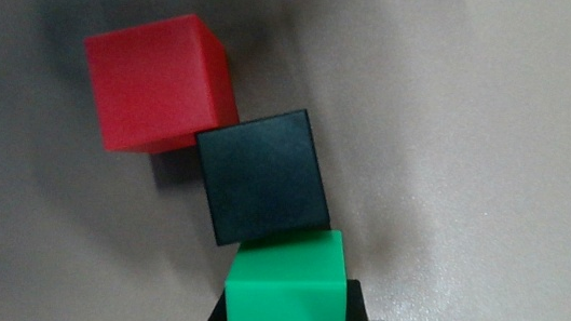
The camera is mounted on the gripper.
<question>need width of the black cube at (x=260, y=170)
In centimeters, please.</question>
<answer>3.3</answer>
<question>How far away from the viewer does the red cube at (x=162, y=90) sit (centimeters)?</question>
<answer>12.2</answer>
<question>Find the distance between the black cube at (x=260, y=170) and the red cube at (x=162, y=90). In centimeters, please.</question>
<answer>3.7</answer>
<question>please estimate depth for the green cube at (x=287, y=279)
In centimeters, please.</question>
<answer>11.9</answer>
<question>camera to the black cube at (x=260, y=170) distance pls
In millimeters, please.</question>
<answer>122</answer>
